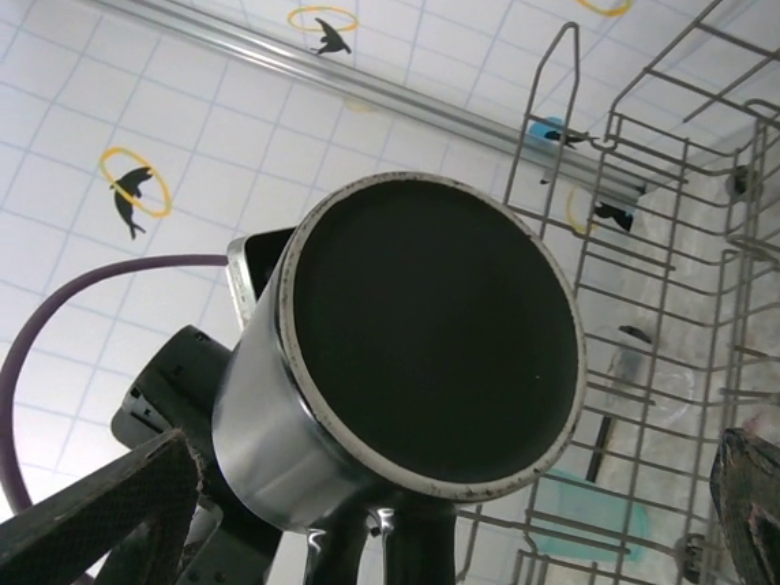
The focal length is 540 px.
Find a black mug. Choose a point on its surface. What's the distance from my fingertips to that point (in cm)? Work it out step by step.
Where the fingertips would meet: pixel (453, 458), depth ≈ 9.5 cm
Black mug: pixel (404, 386), depth ≈ 11.2 cm
Ahead = object depth − fingertip depth = 11.2 − 9.5 = 1.7 cm
Right of the fingertips ≈ -1.0 cm
Down from the fingertips ≈ -0.9 cm
Distance = √(ahead² + right² + down²) = √(1.7² + (-1.0)² + (-0.9)²) = 2.2 cm
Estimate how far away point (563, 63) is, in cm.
59.4
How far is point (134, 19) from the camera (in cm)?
71.8
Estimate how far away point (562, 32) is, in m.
0.531
